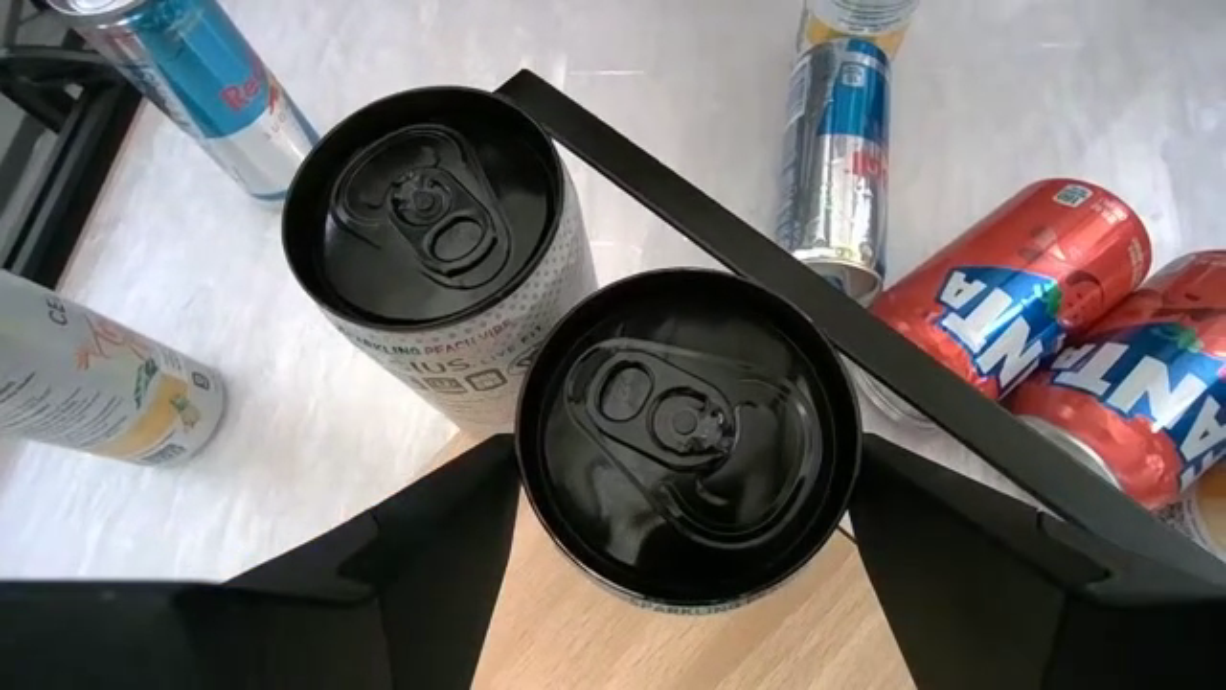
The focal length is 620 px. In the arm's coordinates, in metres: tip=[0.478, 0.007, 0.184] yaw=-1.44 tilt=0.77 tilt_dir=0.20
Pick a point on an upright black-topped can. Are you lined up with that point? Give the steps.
Upright black-topped can: pixel (684, 439)
Going straight down, the gripper lands at: (676, 459)
Error right in the image ~ 0.001 m
Error up in the image ~ 0.000 m
Image right, in the arm's axes = (cos(yaw), sin(yaw)) = (cos(-1.44), sin(-1.44)) = (0.130, -0.991)
Image up, in the arm's axes = (-sin(yaw), cos(yaw)) = (0.991, 0.130)
Move = error right * image right + error up * image up = 0.001 * (0.130, -0.991) + 0.000 * (0.991, 0.130) = (0.000, -0.001) m
Goal = tip + move = (0.478, 0.007) + (0.000, -0.001) = (0.478, 0.006) m
Distance to move = sqrt(0.000**2 + (-0.001)**2) = 0.001 m
Lined up (within 0.02 m)? 0.001 < 0.02, so yes
